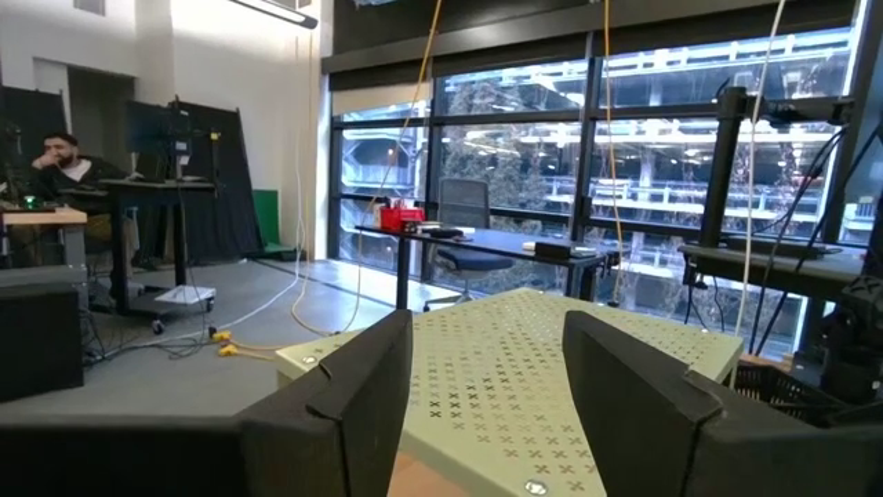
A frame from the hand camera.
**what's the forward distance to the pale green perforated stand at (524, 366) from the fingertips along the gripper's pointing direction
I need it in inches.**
about 6.8 in

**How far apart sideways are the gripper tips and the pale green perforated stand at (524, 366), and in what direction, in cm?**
right: 4.5 cm

